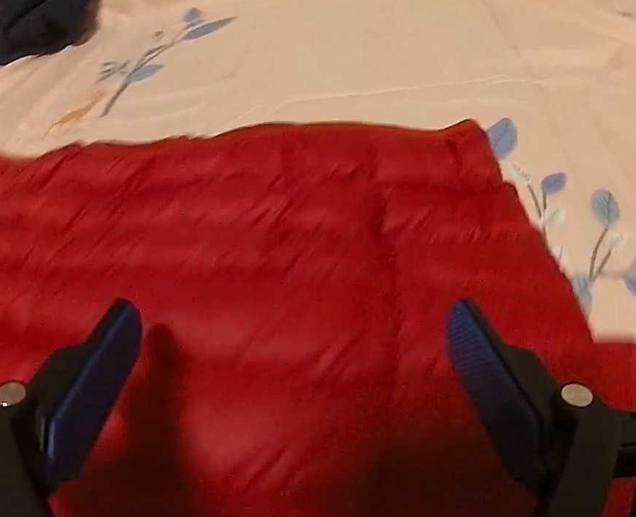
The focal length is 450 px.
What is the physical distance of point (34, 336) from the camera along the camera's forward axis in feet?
0.442

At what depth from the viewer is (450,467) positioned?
0.107 metres

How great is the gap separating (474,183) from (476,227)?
30 mm

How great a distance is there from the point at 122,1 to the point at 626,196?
2.192 ft

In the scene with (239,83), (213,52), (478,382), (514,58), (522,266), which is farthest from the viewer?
(213,52)

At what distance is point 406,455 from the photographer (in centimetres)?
11.0

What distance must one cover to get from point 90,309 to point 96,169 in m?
0.097

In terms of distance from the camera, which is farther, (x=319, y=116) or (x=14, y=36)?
(x=14, y=36)

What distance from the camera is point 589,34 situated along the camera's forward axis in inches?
12.23

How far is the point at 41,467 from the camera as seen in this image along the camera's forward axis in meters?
0.060

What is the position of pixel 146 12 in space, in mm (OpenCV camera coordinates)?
(-244, -344, 539)

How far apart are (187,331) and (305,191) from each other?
0.072m

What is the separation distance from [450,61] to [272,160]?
0.221m

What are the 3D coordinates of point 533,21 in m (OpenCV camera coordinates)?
(0.203, -0.208, 0.339)

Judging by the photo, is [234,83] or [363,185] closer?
[363,185]

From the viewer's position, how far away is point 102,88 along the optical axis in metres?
0.424

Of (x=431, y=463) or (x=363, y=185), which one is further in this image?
(x=363, y=185)

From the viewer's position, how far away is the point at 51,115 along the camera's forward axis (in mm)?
416

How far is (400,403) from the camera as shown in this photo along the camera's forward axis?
0.387 ft

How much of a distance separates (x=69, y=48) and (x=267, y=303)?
63.4cm

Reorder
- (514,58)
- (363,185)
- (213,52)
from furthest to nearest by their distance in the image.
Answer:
(213,52), (514,58), (363,185)

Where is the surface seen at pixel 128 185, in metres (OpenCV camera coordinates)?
(-0.087, -0.031, 0.193)

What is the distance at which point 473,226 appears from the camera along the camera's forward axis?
0.166 m
